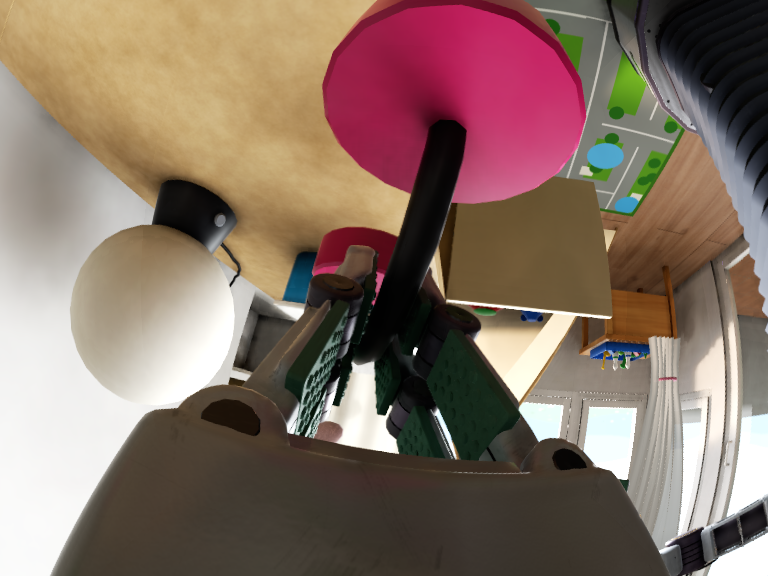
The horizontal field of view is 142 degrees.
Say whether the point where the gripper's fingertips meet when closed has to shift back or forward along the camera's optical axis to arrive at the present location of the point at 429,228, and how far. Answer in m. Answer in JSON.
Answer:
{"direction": "back", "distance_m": 0.047}

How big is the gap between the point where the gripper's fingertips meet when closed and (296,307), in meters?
0.269

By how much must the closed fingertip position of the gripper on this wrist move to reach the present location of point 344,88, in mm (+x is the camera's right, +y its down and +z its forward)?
(-7, -70, -54)

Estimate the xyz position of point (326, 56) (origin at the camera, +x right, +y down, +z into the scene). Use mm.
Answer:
(-34, -136, 144)

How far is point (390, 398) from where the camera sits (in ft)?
0.357

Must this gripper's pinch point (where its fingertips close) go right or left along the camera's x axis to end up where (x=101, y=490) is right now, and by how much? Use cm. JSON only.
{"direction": "left", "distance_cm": 2.5}

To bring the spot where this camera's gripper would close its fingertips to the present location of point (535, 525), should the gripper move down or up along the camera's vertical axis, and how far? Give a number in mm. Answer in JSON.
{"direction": "down", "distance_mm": 17}

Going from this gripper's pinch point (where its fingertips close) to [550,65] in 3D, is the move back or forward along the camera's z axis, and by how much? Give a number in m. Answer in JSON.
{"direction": "back", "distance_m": 0.075}

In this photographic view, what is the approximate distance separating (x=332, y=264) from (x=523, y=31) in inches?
6.71

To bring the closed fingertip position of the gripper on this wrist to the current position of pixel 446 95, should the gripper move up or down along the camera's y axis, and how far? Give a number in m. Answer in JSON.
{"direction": "up", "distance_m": 0.065}

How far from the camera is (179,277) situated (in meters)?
0.243

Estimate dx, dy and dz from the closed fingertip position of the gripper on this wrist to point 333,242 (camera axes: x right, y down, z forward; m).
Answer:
(-0.031, -0.045, 0.078)

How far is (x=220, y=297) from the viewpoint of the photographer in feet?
0.955

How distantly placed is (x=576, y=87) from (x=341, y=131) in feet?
0.233

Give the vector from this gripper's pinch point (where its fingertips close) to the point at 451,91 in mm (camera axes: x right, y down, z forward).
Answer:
(21, -66, -59)

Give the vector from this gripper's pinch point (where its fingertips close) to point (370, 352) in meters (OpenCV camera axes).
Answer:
(-0.001, 0.010, -0.014)

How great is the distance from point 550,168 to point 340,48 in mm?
72

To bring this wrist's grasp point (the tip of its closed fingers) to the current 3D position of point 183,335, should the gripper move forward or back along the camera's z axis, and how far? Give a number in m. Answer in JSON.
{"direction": "forward", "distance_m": 0.110}

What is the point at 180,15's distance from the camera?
4.26 inches

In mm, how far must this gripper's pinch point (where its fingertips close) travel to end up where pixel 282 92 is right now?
167
